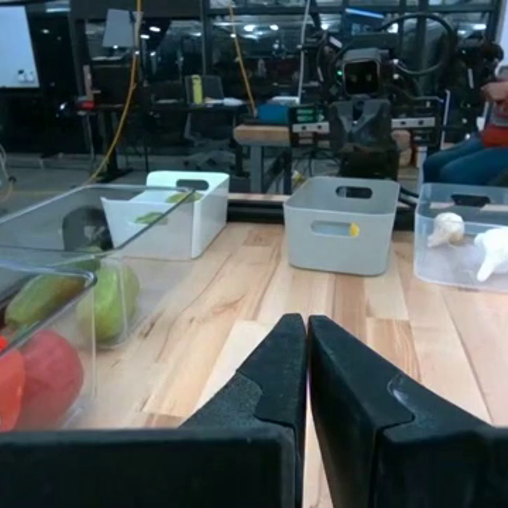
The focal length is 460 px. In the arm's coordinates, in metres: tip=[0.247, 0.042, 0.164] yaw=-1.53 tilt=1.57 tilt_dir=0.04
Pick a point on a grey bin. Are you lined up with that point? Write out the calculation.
Grey bin: at (319, 216)
Spot straight below the gripper: below the image
Offset right in the image ≈ 0.058 m
Offset up in the image ≈ 0.428 m
Image right, in the arm's axes = (cos(yaw), sin(yaw)) = (cos(-1.53), sin(-1.53)) = (0.041, -0.999)
Image up, in the arm's axes = (-sin(yaw), cos(yaw)) = (0.999, 0.041)
Move = offset right * image right + offset up * image up = 0.058 * (0.041, -0.999) + 0.428 * (0.999, 0.041) = (0.430, -0.040) m
Goal = tip + move = (0.247, 0.042) + (0.430, -0.040) = (0.677, 0.002) m
Length of the move = sqrt(0.430^2 + (-0.040)^2) = 0.432 m
Lined up (within 0.02 m)? 0.432 >= 0.02, so no
